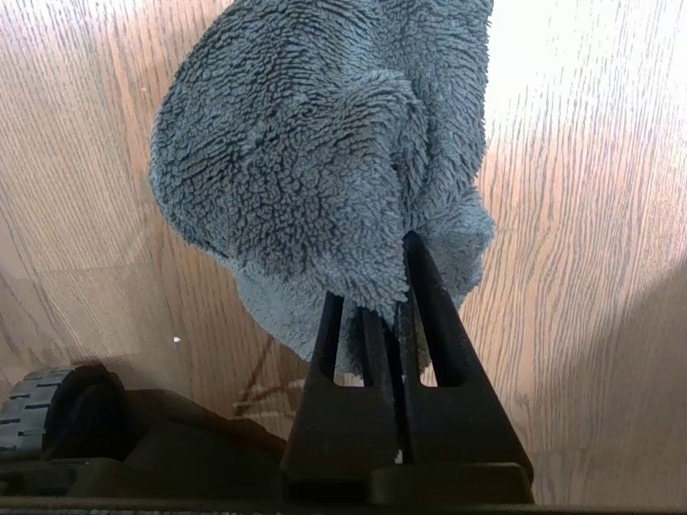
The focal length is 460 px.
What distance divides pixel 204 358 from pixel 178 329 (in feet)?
0.15

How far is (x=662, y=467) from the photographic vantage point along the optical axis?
60.5 centimetres

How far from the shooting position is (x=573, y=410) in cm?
56.1

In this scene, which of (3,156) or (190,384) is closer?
(3,156)

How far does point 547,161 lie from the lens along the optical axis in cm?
43.5

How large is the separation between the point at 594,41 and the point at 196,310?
0.46m

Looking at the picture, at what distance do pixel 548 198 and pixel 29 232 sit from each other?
20.56 inches

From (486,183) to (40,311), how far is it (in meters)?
0.49

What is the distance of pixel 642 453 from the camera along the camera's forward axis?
0.59m

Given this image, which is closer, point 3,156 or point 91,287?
point 3,156

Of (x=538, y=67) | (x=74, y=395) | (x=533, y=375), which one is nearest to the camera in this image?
(x=538, y=67)

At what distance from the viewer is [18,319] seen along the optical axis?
50.7cm

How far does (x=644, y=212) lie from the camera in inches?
18.14

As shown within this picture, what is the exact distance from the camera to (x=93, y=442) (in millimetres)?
477

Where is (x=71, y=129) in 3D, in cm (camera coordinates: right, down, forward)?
(-25.3, -11.8, 42.4)

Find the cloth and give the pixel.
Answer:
[313,143]

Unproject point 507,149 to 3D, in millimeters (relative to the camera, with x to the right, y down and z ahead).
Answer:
(153, -100, 429)

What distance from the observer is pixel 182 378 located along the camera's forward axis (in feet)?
1.76
